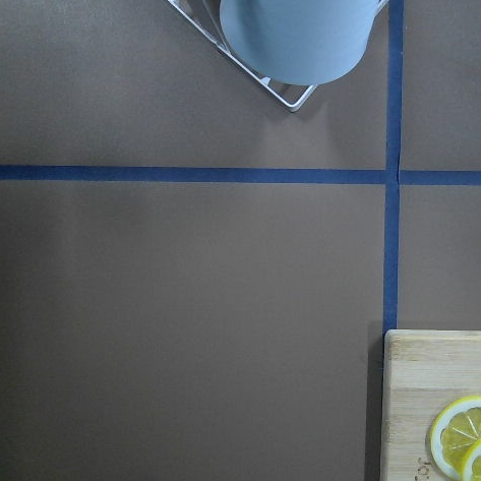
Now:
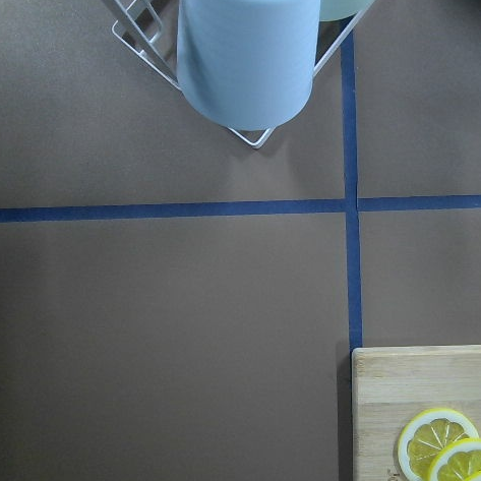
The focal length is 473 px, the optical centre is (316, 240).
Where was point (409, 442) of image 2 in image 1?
[443, 431]
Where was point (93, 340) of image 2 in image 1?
[111, 309]
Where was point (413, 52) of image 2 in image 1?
[467, 13]
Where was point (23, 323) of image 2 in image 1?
[37, 289]
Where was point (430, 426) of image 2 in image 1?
[466, 415]
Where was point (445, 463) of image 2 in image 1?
out of view
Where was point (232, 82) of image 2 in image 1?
[288, 26]
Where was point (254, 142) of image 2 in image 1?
[292, 104]
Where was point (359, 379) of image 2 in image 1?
[393, 363]
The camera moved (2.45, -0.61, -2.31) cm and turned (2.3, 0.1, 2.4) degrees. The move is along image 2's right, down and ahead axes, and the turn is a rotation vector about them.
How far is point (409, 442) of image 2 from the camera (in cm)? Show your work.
In image 1: (443, 431)
Lens distortion: small
Corrected for the turn = (443, 431) rotated by (-2.3, -0.1, -2.4) degrees = (453, 448)
Parallax in x = 453 - 409 = 44 px
Pixels from centre = 453 - 316 = 137 px
Depth = (focal length × move right - pixels from centre × move ahead) / parallax = (473 × 2.45 - 137 × (-2.31)) / 44 = (1158.85 - (-316.47)) / 44 = 1475.32 / 44 = 33.5 cm
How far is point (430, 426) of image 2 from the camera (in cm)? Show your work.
In image 1: (466, 415)
Lens distortion: small
Corrected for the turn = (466, 415) rotated by (-2.3, -0.1, -2.4) degrees = (475, 430)
Parallax in x = 475 - 430 = 45 px
Pixels from centre = 475 - 316 = 159 px
Depth = (focal length × move right - pixels from centre × move ahead) / parallax = (473 × 2.45 - 159 × (-2.31)) / 45 = (1158.85 - (-367.29)) / 45 = 1526.14 / 45 = 33.9 cm
